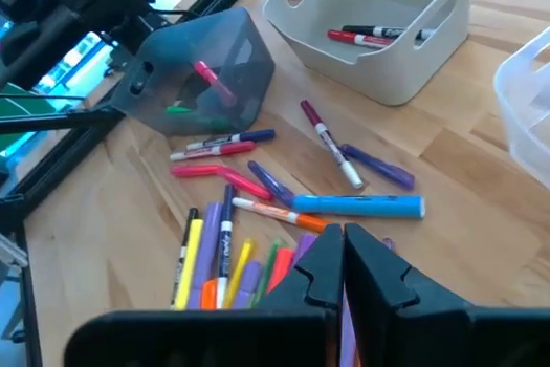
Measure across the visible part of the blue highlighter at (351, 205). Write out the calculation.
True size ≈ 12.0 cm
Edge pixels: (293, 205), (424, 207)
Size in pixels = √((424 - 293)² + (207 - 205)²) = 131 px
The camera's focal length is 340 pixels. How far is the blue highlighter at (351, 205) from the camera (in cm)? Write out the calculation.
Depth = focal length · true size / size in pixels = 340 · 12.0 / 131 = 31.1 cm
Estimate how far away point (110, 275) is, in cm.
41.3
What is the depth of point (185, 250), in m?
0.357
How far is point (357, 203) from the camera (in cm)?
29.6
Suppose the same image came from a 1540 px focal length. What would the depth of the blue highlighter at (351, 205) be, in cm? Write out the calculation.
Depth = focal length · true size / size in pixels = 1540 · 12.0 / 131 = 141.1 cm
